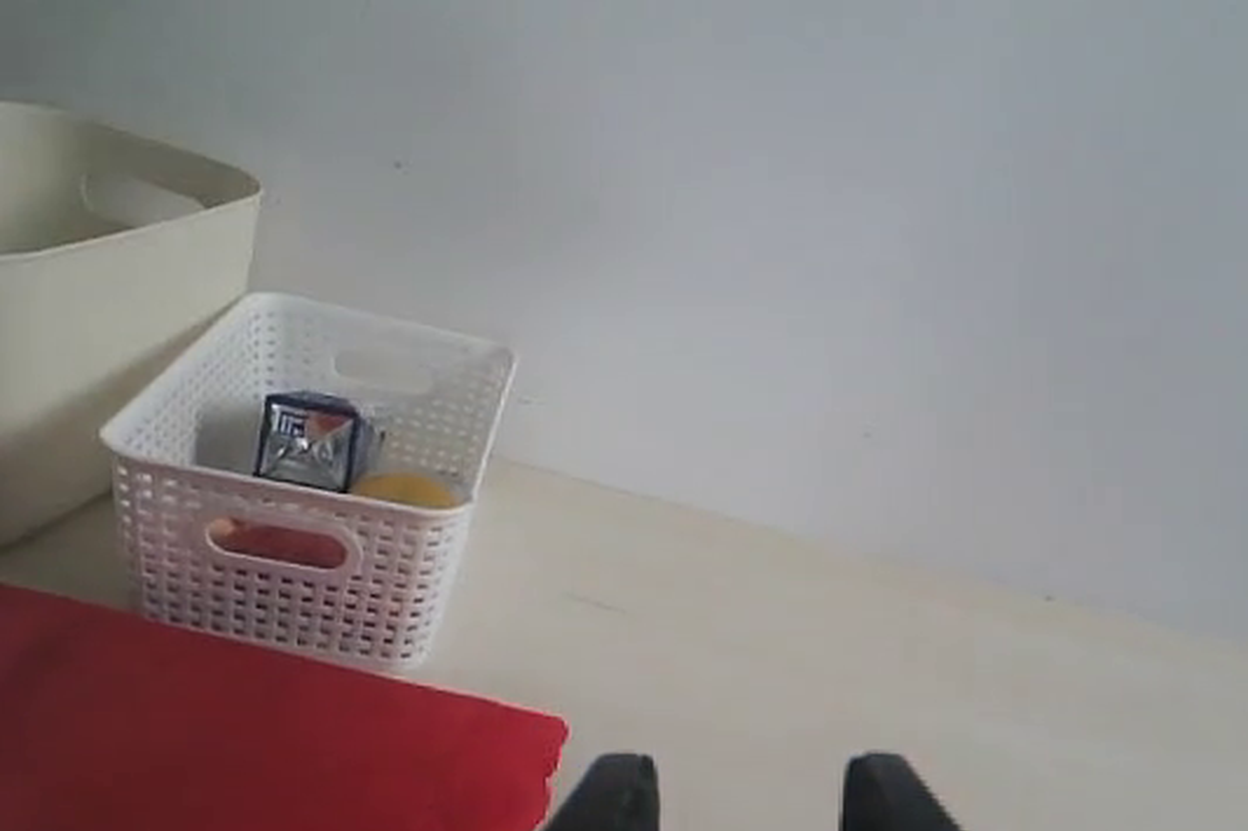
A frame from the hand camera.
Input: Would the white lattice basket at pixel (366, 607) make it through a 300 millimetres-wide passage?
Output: yes
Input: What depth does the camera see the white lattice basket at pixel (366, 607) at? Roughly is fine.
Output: ~50 centimetres
